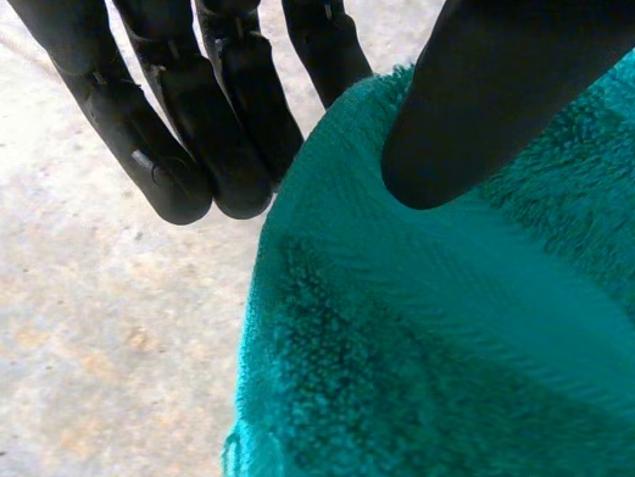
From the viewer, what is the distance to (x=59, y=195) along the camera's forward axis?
2.012 ft

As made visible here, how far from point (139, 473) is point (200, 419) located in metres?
0.097

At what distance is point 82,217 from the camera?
2.027 feet

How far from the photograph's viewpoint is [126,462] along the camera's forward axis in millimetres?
596

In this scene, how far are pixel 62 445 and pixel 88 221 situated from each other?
0.281 m

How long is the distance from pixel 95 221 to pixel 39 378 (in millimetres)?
208

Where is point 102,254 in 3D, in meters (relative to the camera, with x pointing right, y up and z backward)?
(-0.284, -0.021, -0.620)

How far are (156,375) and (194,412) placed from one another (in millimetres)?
70

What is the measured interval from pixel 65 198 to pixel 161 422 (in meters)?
0.320

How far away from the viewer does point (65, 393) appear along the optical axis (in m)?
0.588

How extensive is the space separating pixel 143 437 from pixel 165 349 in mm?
111

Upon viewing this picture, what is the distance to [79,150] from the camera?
62.7 cm

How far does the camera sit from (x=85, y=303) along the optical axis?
23.91 inches

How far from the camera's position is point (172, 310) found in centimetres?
63.4

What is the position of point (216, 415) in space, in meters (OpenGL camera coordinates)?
(-0.134, -0.234, -0.633)

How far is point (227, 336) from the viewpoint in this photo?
2.129 feet

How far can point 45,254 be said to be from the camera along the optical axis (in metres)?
0.601

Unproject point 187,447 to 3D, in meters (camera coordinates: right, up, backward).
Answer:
(-0.169, -0.270, -0.618)
